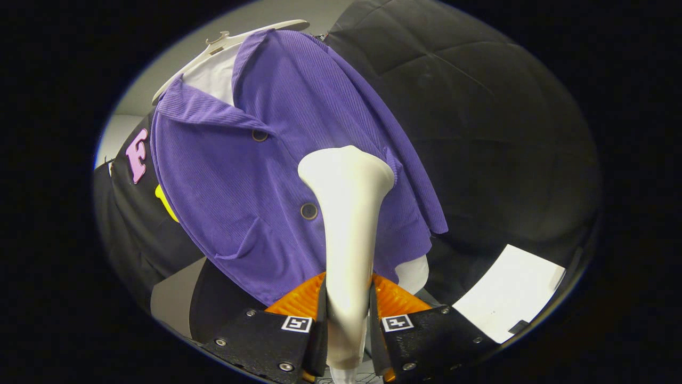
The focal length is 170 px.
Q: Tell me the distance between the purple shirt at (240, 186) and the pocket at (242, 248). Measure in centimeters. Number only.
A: 9.5
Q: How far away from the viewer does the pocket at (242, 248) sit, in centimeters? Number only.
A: 19.9
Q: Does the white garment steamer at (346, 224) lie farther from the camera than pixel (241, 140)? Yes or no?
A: no
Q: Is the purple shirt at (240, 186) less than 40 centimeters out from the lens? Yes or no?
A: yes
